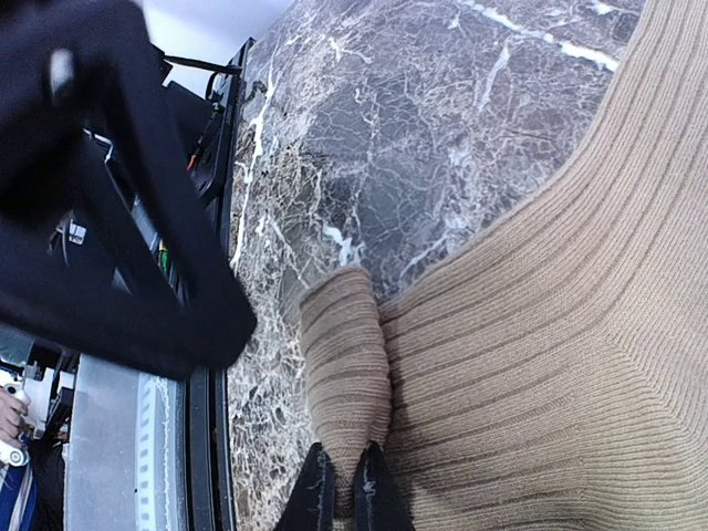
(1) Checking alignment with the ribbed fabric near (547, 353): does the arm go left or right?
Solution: Right.
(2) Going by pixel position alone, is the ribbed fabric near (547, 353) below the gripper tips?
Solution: No.
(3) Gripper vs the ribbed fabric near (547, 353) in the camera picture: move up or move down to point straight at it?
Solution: Up.
